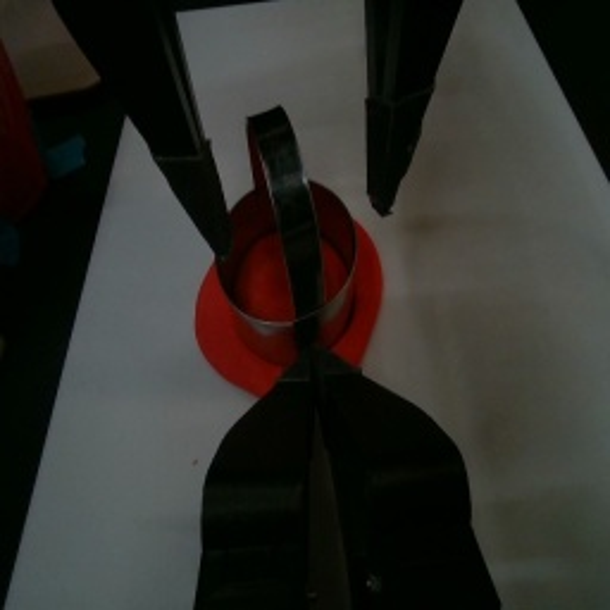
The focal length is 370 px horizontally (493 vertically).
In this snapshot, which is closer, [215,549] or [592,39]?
[215,549]

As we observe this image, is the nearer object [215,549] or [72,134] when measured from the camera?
[215,549]

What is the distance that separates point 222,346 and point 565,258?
15.2 centimetres

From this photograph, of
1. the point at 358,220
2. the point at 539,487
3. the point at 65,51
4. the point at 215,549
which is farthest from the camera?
the point at 65,51

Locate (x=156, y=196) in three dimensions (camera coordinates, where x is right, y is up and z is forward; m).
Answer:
(-0.078, 0.044, 0.192)

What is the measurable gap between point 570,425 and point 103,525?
173 mm

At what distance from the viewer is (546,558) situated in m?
0.120

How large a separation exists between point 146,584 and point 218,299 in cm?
8.2

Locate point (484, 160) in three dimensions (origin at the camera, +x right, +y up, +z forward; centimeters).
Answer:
(9.0, 5.7, 18.8)

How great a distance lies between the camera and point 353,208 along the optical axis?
0.182 metres

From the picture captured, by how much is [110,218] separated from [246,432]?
5.66 inches

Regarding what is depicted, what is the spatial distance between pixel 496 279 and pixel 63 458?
0.610 feet

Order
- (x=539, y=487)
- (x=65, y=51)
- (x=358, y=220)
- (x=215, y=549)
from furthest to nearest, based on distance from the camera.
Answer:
(x=65, y=51) > (x=358, y=220) > (x=539, y=487) > (x=215, y=549)

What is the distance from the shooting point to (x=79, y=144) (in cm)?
21.9

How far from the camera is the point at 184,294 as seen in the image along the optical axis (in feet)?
0.551

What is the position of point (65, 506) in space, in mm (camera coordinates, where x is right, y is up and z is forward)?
(-90, -54, 136)

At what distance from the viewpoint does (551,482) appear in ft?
0.422

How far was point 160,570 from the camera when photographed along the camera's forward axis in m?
0.126

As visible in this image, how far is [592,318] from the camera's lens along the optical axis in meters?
0.152

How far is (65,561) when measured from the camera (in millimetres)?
129

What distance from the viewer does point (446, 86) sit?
213 millimetres

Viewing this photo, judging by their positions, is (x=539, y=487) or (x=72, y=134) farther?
(x=72, y=134)
